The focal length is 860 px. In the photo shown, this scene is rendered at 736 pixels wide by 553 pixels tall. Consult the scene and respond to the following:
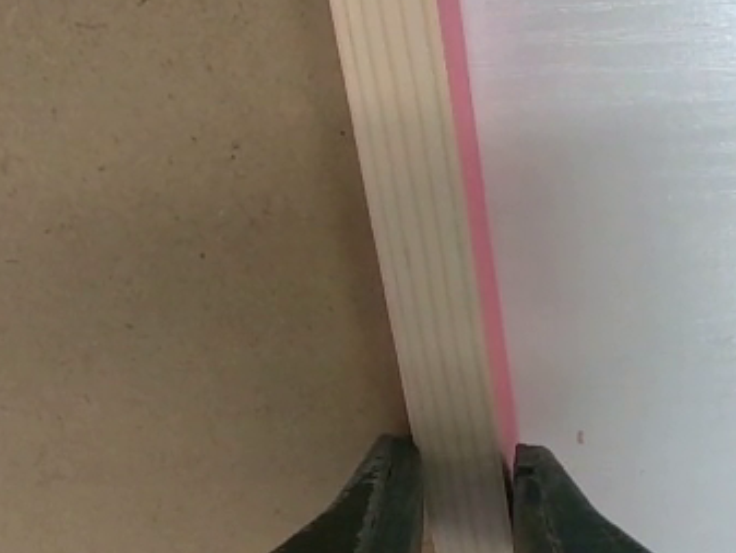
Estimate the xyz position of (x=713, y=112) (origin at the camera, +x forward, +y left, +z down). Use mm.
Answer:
(124, -51, -25)

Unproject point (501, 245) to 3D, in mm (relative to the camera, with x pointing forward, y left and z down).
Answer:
(136, -21, -5)

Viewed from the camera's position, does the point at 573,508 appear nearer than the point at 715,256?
Yes

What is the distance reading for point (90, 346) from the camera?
0.162 m

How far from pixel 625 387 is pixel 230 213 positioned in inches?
2.86

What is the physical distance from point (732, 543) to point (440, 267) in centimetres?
7.8

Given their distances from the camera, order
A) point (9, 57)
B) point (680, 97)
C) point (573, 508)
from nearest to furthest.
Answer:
point (573, 508), point (680, 97), point (9, 57)

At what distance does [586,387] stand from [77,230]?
0.091 m

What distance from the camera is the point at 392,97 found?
0.425 ft

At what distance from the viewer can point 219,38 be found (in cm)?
13.8

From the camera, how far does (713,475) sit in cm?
14.6

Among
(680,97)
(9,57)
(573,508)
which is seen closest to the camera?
(573,508)

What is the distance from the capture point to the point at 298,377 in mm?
156

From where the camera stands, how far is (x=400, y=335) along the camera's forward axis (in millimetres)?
141

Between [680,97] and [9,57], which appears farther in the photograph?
[9,57]

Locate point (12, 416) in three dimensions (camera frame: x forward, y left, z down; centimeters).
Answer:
(17.1, 6.7, 2.7)

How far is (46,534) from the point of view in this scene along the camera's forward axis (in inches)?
7.09

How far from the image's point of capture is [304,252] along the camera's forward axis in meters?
0.147

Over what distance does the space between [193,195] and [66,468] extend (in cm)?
6.4

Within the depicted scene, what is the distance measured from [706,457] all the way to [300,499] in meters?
0.076

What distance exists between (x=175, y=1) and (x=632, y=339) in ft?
0.291

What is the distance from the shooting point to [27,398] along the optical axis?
169 mm

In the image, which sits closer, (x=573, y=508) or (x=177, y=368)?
(x=573, y=508)
